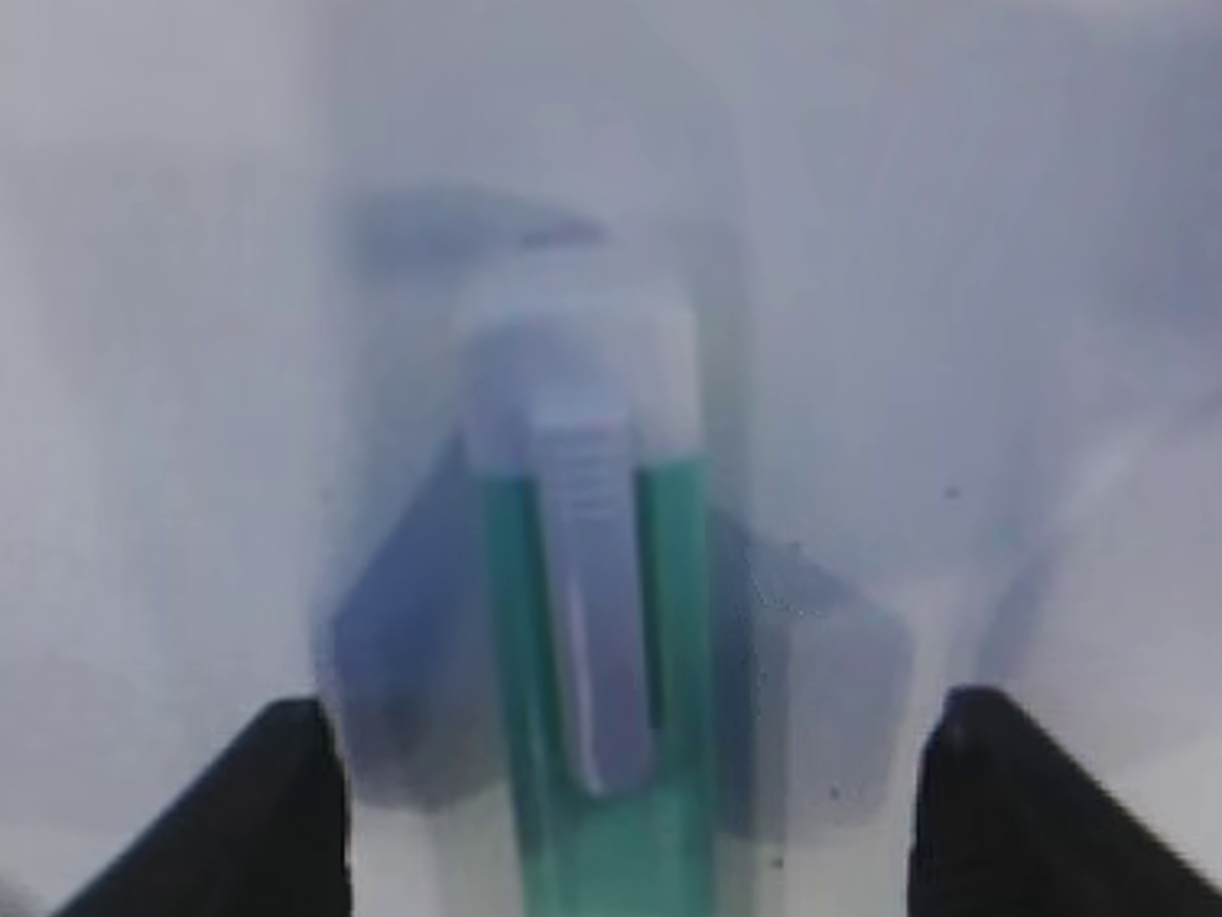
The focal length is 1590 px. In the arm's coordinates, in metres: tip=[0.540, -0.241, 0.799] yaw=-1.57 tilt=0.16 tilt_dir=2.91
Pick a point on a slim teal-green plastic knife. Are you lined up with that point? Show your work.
Slim teal-green plastic knife: pixel (622, 827)
Where the gripper would land: (618, 742)
Gap right in the picture ≈ 0.001 m
Gap up in the picture ≈ -0.001 m
Picture right, in the arm's axes = (cos(yaw), sin(yaw)) = (cos(-1.57), sin(-1.57)) = (0.001, -1.000)
Picture up, in the arm's axes = (-sin(yaw), cos(yaw)) = (1.000, 0.001)
Move = gap right * picture right + gap up * picture up = 0.001 * (0.001, -1.000) + (-0.001) * (1.000, 0.001) = (-0.001, -0.001) m
Target = tip + move = (0.540, -0.241) + (-0.001, -0.001) = (0.539, -0.242) m
Distance to move = sqrt((-0.001)^2 + (-0.001)^2) = 0.001 m
Lined up (within 0.02 m)? 0.001 < 0.02, so yes
